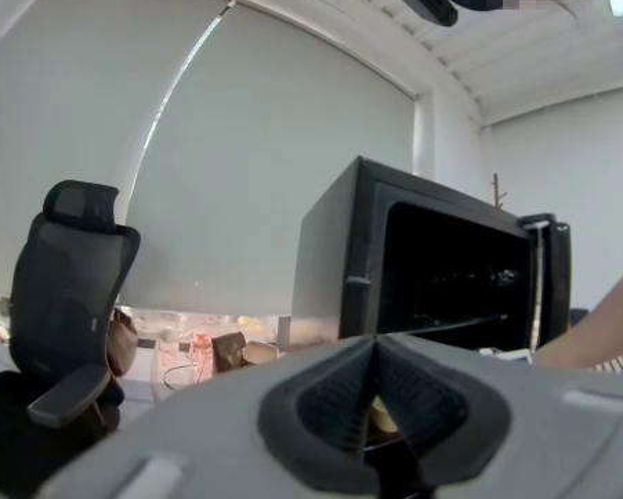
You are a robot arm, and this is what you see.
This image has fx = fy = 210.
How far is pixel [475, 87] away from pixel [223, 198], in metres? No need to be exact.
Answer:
2.50
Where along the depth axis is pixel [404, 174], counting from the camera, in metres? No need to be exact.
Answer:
0.18
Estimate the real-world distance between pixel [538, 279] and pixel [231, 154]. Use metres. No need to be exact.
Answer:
1.23
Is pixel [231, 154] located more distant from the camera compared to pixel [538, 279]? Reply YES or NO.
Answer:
YES
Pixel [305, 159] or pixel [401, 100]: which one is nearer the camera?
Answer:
pixel [305, 159]
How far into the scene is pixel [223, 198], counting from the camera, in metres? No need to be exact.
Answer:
0.99
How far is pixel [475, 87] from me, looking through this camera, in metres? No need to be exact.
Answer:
1.32
